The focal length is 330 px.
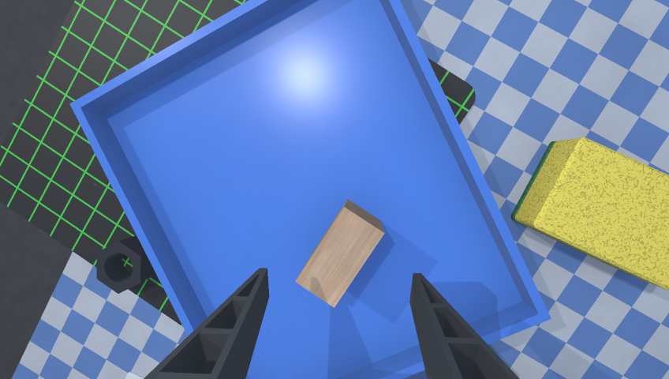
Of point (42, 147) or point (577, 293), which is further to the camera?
point (42, 147)

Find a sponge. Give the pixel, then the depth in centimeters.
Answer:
[601, 207], 21.7 centimeters

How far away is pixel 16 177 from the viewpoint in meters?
0.29

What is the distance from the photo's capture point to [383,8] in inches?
9.87

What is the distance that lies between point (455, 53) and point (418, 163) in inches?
3.51

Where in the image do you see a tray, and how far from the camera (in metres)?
[282, 163], 0.268 metres

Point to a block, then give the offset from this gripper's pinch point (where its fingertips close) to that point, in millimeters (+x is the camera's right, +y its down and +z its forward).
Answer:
(341, 253), offset (2, -2, 63)

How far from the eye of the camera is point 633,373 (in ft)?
0.85

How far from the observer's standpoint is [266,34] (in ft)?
0.86

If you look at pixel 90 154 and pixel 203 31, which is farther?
pixel 90 154

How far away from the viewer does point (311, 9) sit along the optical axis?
25.7 centimetres

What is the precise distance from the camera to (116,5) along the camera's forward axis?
274 millimetres

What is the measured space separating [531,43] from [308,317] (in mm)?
279

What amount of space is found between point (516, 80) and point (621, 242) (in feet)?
0.44

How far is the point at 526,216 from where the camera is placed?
235mm

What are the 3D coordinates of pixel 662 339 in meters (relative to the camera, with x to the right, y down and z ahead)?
(0.256, 0.117, 0.256)

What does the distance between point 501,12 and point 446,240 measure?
0.18 meters

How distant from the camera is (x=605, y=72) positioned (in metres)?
0.25

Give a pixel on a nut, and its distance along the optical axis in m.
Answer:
[116, 268], 0.281 m

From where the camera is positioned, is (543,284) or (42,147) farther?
(42,147)

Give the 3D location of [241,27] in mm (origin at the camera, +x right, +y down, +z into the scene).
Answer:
(-72, -126, 254)
